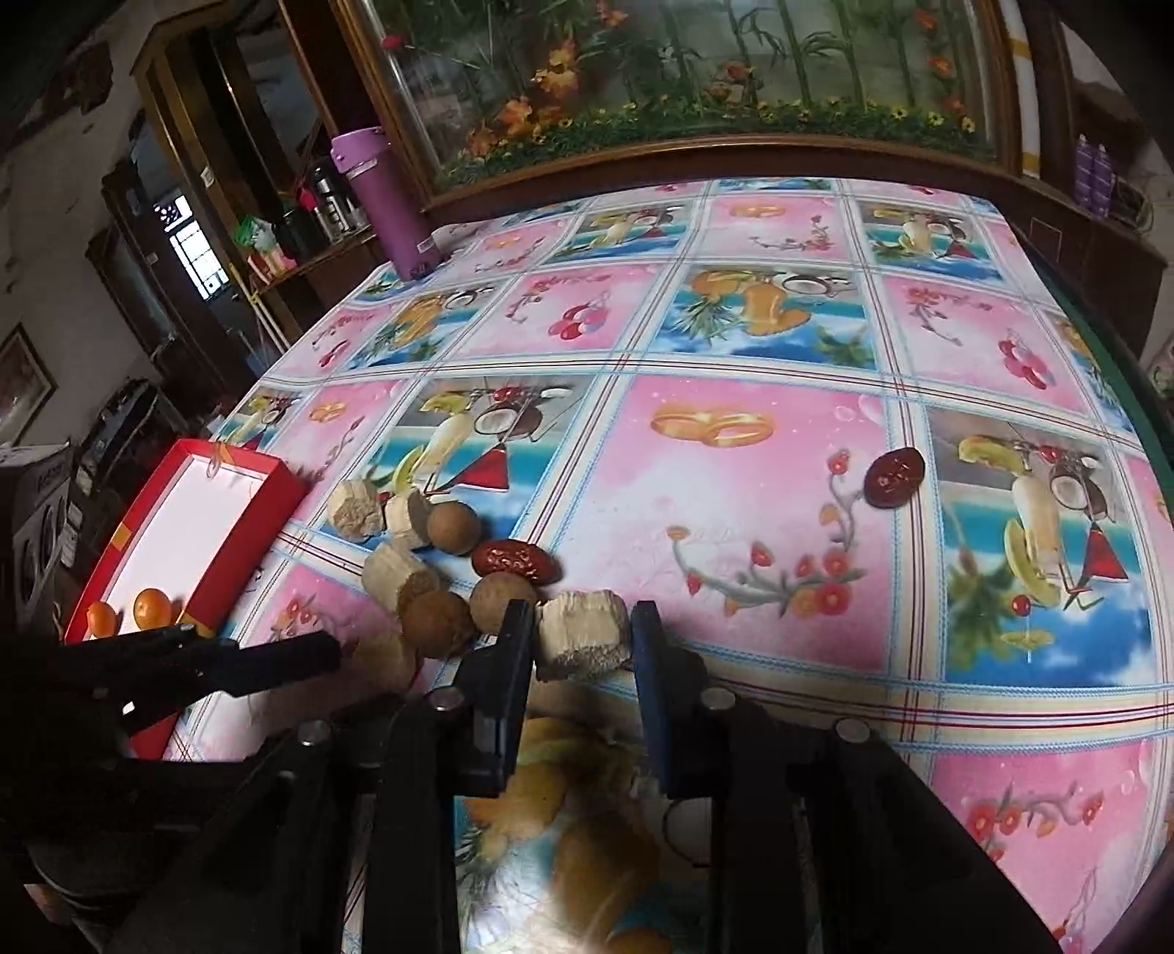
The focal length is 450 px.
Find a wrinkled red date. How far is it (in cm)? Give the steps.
Location: (519, 558)
Edges: (471, 554), (558, 567)
Span in pixels = sqrt((558 - 471)**2 + (567 - 554)**2) = 88 px
Real span ~ 3.2 cm
Depth = focal length * real span / span in pixels = 450 * 3.2 / 88 = 16.4 cm
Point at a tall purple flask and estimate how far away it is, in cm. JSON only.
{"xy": [360, 153], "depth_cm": 35.8}
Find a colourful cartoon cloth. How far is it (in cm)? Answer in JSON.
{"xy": [662, 385], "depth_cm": 21.4}
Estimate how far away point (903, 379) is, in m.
0.174
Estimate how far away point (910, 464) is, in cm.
13.1
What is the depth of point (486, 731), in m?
0.072
